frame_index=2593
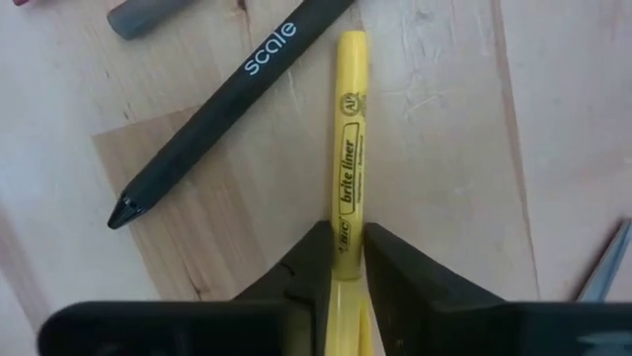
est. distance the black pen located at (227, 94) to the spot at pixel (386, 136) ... 2 in
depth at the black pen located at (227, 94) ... 3 in
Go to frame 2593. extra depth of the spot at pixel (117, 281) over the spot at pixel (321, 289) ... 1 in
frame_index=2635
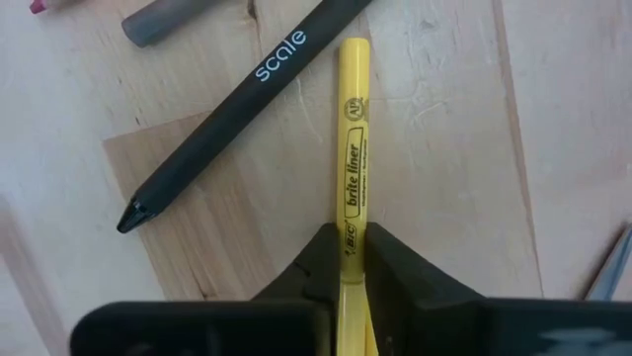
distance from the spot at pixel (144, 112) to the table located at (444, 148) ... 3 in
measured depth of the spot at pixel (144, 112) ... 3 in
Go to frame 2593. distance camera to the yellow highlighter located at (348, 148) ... 3 in
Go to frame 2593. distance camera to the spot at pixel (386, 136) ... 4 in
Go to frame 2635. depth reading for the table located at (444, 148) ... 4 in
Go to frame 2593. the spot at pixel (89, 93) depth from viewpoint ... 3 in
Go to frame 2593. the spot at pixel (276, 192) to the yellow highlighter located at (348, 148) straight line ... 1 in
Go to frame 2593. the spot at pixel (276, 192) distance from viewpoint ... 4 in
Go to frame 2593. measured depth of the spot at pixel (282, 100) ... 3 in
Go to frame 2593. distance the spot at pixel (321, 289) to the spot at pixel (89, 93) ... 3 in
